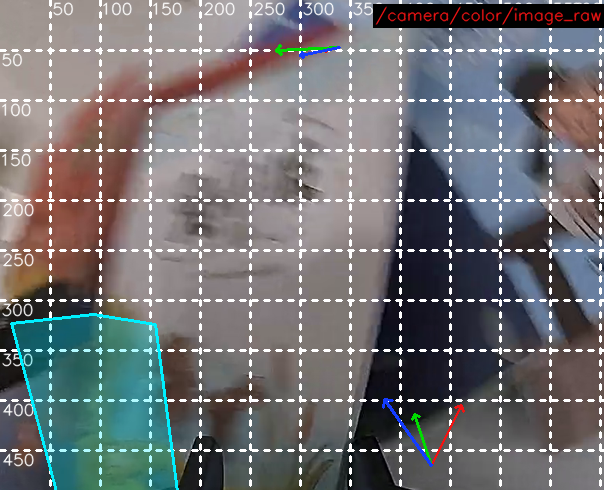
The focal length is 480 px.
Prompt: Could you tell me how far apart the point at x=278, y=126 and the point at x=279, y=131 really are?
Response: 3 millimetres.

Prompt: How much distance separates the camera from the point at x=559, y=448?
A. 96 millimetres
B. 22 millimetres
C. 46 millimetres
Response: A

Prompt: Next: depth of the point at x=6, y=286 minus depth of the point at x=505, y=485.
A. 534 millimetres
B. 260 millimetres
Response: B

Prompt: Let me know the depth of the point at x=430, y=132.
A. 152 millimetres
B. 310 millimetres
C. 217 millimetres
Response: A

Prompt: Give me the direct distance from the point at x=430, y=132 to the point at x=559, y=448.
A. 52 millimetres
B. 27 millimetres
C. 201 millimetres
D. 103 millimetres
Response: D

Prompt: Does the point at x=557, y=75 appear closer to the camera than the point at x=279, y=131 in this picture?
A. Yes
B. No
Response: A

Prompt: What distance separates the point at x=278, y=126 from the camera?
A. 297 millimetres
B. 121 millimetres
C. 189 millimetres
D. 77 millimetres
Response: C

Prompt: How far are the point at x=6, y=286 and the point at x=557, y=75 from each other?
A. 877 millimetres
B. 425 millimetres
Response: B

